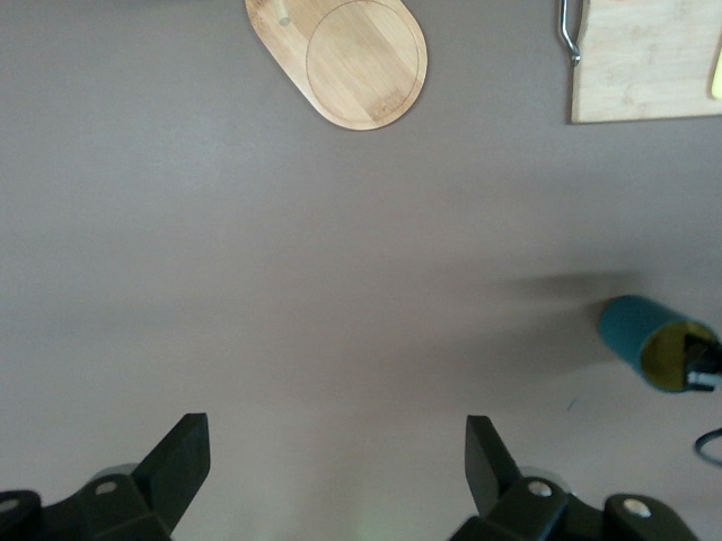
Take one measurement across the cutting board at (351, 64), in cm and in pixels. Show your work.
Actual span: about 15.8 cm
Edge pixels: (280, 64), (426, 64)
Apparent span = 426 - 280 = 146 px
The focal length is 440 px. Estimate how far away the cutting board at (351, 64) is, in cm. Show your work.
Depth = focal length * actual span / apparent span = 440 * 15.8 / 146 = 47.6 cm
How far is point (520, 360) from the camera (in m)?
0.558
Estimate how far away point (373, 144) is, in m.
0.496
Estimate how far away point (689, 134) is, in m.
0.482
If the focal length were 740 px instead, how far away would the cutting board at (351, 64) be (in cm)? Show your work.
Depth = focal length * actual span / apparent span = 740 * 15.8 / 146 = 80.1 cm
